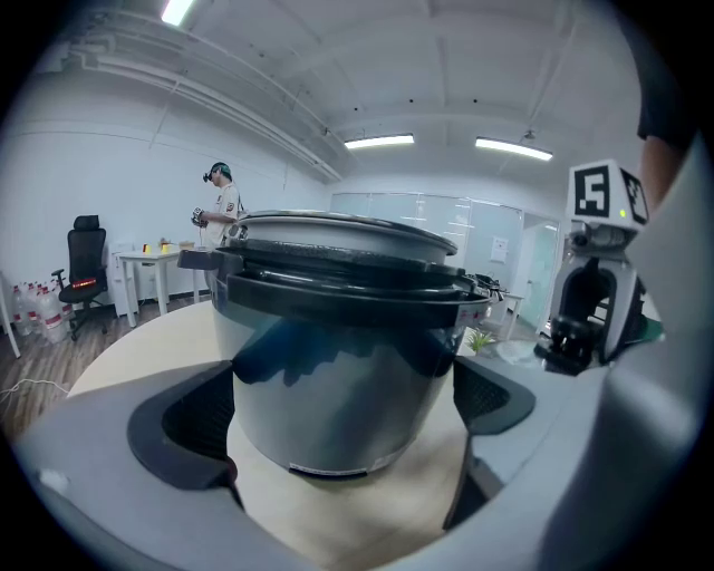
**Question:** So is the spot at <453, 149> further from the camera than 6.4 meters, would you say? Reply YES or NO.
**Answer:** NO.

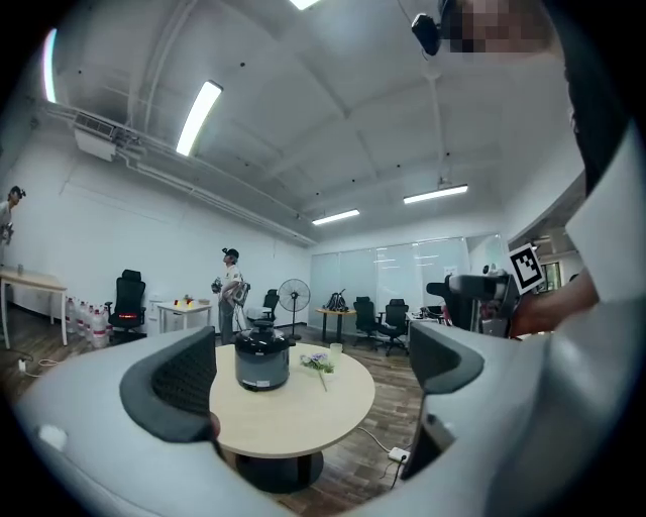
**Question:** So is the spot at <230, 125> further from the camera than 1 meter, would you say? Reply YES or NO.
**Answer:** YES.

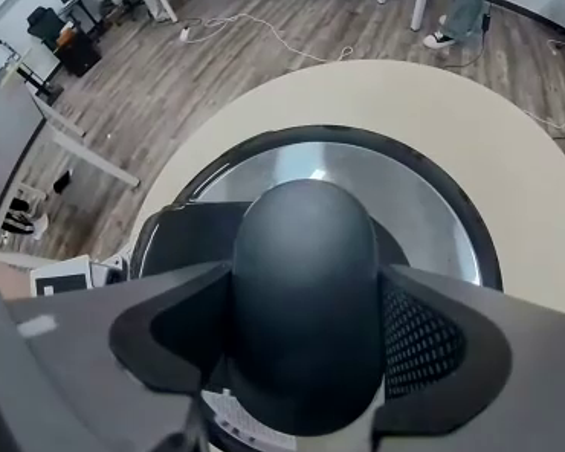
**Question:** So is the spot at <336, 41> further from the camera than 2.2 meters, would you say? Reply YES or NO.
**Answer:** NO.

